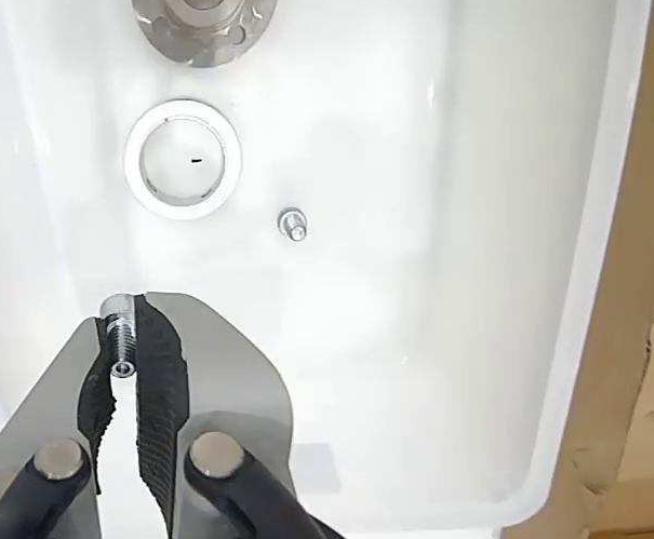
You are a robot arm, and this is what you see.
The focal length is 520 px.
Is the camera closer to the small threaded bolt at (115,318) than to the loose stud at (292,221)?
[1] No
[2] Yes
[2]
